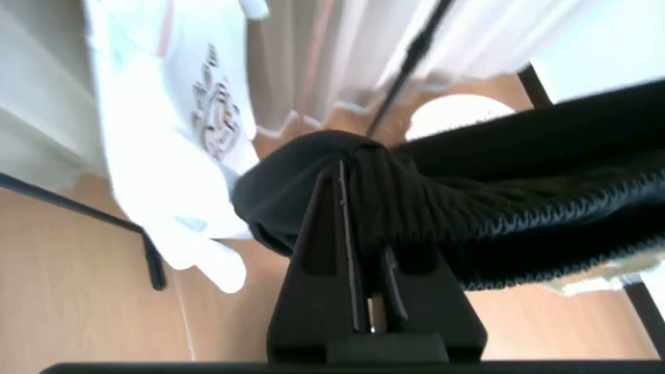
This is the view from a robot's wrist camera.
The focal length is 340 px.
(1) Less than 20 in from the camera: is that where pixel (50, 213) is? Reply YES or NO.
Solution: NO.
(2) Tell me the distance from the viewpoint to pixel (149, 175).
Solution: 33.5 cm.
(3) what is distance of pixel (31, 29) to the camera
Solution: 59.6 cm.
